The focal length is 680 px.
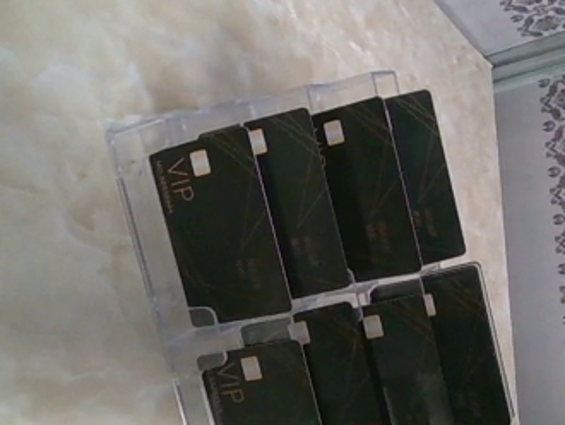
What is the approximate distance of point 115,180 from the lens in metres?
0.309

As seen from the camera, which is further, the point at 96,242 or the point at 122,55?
the point at 122,55

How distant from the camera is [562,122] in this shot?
2.619ft

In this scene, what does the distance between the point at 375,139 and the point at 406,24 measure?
32.8 cm

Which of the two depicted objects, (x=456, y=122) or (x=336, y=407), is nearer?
(x=336, y=407)

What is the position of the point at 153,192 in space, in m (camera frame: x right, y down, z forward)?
(-0.060, -0.009, 0.321)

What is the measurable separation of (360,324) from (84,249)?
0.130 metres

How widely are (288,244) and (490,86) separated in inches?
21.63

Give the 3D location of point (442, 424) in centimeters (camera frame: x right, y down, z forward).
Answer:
(7.8, 10.4, 32.0)

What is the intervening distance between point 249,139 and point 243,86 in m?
0.102

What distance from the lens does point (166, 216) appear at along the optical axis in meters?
0.321

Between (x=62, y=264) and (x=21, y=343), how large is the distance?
0.118 ft

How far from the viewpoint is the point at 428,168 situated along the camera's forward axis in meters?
0.332

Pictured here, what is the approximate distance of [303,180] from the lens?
310 millimetres

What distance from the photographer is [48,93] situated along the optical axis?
29.0 cm

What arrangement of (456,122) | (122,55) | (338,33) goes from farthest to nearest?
(456,122)
(338,33)
(122,55)

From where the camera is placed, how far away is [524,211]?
797 mm

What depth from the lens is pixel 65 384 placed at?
269 mm

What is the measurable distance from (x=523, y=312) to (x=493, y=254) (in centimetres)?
11.7

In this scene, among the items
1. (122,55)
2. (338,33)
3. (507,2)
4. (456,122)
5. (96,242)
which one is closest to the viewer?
(96,242)

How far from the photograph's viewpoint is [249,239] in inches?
12.09

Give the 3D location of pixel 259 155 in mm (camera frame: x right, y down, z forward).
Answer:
(-10, -26, 311)

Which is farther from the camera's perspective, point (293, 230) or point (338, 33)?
point (338, 33)
